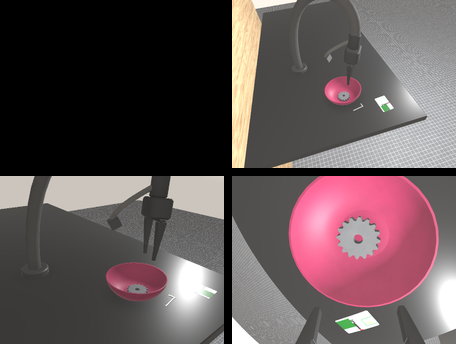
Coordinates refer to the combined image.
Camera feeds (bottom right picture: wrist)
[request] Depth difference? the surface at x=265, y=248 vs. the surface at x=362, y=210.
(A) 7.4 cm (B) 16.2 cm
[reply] A
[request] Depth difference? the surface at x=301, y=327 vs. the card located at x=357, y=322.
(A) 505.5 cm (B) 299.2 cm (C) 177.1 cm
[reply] C
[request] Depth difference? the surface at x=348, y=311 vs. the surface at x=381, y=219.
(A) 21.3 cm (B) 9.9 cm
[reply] B
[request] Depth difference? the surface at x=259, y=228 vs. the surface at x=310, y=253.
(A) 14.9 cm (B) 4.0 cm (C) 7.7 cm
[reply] B
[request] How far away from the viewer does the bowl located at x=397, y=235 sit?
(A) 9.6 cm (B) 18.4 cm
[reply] B
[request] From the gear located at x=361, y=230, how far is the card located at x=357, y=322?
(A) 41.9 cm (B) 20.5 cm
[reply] B
